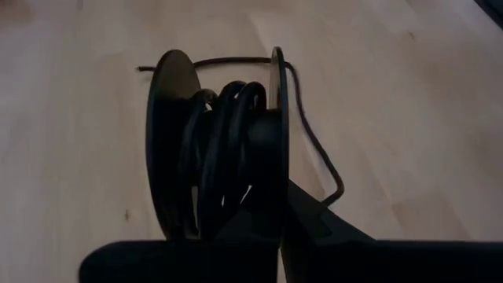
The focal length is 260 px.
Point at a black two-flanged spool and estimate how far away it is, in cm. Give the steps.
Location: (217, 140)
Endpoints: (145, 145), (288, 142)
Apparent size = √((288 − 145)² + (145 − 142)²) = 143 px
Actual size ≈ 4.8 cm
Distance = focal length × actual size ÷ apparent size = 260 × 4.8 ÷ 143 = 8.7 cm
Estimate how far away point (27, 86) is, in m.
0.23
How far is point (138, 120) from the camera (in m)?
0.21
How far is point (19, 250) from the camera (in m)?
0.17
